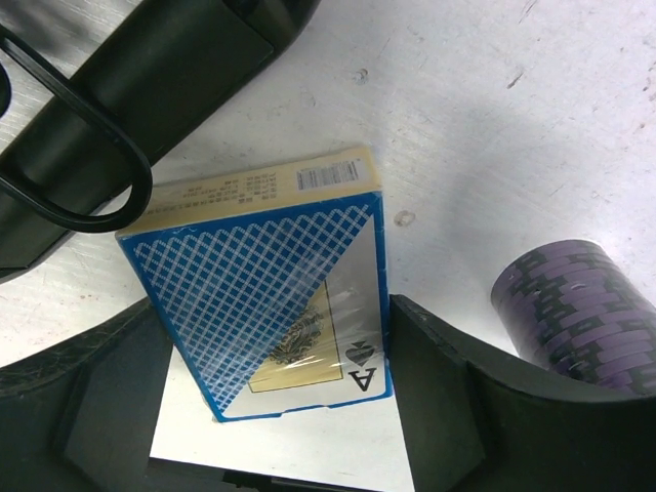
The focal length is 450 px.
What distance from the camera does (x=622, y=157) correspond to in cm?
13.3

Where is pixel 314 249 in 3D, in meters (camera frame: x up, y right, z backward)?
(-0.001, -0.004, -0.111)

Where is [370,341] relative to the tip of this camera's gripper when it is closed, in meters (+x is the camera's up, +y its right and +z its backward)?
(-0.011, 0.029, 0.013)

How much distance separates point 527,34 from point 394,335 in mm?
86

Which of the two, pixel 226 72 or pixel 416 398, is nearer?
pixel 226 72

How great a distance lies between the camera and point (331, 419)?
0.210 m

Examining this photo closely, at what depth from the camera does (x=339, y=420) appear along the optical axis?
212mm

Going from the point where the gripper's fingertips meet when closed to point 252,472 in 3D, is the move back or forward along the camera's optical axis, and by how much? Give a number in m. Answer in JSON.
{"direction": "forward", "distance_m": 0.092}

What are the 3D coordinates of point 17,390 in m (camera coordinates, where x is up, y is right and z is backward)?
(-0.022, -0.047, -0.062)

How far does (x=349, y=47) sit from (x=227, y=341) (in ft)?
0.276

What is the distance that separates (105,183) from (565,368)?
12.7 centimetres

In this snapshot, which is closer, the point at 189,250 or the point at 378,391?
the point at 189,250

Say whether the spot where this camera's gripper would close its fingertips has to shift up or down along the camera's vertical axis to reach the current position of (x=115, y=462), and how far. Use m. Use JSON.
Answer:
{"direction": "down", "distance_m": 0.029}

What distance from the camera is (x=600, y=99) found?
120 mm

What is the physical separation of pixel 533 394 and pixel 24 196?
100mm

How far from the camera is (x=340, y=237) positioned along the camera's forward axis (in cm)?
10.9

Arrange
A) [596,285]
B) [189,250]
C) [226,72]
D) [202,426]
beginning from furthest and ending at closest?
[202,426] → [596,285] → [189,250] → [226,72]

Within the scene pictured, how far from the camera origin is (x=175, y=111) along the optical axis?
0.284 feet

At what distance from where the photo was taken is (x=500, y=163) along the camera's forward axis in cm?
12.8

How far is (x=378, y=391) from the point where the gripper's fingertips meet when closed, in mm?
46

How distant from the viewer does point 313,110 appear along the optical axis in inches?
4.35

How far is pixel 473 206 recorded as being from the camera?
137 millimetres

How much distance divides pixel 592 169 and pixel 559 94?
0.029 metres

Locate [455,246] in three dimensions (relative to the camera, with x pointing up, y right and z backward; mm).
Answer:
(0, 41, -147)

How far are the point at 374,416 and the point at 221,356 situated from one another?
0.109 metres

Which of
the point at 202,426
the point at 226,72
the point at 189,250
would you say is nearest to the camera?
the point at 226,72

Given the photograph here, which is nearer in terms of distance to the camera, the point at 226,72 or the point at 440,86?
the point at 226,72
